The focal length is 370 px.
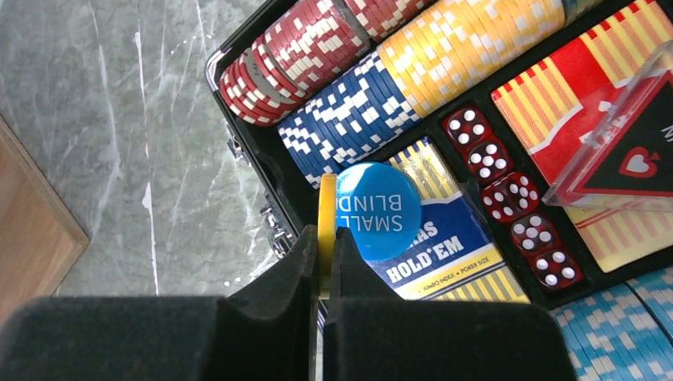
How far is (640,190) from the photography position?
13.7cm

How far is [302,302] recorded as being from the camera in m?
0.076

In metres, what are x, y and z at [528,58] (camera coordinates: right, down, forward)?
(0.082, -0.057, 0.155)

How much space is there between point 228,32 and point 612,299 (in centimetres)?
25.3

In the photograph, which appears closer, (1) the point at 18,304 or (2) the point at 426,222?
(2) the point at 426,222

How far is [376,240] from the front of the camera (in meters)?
0.182

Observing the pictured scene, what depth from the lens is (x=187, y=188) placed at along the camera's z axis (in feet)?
0.885

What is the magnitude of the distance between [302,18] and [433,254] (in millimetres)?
127

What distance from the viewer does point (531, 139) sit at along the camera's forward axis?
15.7cm

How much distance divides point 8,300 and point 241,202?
0.927 feet

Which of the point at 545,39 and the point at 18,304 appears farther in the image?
the point at 18,304

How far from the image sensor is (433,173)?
17.5cm

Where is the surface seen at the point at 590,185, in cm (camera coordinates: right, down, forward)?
(10.1, -0.2, 14.3)

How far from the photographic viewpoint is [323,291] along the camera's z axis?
0.346 ft

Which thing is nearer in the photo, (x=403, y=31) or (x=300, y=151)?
(x=403, y=31)

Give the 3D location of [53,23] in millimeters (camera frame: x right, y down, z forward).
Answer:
(-231, -136, 301)

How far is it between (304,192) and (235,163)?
0.253ft

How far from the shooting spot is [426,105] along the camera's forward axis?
16.3 centimetres

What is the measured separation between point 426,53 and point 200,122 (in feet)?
0.556

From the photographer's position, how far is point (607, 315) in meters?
0.145

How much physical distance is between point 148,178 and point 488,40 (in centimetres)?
25.2
